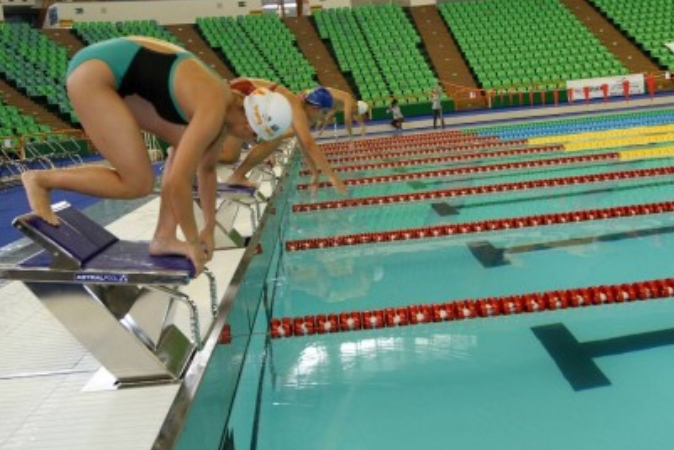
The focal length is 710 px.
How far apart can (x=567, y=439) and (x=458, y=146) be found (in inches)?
375

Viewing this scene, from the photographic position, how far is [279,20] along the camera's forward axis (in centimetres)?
2371

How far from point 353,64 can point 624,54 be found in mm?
7849

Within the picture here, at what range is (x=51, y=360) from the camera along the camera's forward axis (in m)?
2.84

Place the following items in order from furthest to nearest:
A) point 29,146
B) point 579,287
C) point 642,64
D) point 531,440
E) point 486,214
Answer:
1. point 642,64
2. point 29,146
3. point 486,214
4. point 579,287
5. point 531,440

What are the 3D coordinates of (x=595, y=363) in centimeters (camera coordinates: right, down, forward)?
(108, 57, 304)

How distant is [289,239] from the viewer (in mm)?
5942

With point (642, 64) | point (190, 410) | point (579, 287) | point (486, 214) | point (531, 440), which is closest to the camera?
point (190, 410)

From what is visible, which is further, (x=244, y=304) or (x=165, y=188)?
(x=244, y=304)

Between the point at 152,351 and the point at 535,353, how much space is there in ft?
5.61

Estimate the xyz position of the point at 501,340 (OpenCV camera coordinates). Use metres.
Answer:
(0.77, 0.53, 3.39)

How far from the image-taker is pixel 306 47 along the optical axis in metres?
22.5

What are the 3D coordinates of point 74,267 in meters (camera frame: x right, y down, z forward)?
(-0.81, 0.13, 2.18)

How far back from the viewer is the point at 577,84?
18.6 metres

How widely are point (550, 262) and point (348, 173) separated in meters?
5.16

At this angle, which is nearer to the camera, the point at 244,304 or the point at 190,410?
the point at 190,410

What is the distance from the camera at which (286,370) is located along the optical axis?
325 cm

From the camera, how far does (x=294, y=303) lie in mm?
4304

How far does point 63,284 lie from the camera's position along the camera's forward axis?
7.34 ft

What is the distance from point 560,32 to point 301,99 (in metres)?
17.8

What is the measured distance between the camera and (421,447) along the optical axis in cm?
245

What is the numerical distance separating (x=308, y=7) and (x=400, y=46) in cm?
470

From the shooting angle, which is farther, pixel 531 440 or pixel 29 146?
pixel 29 146
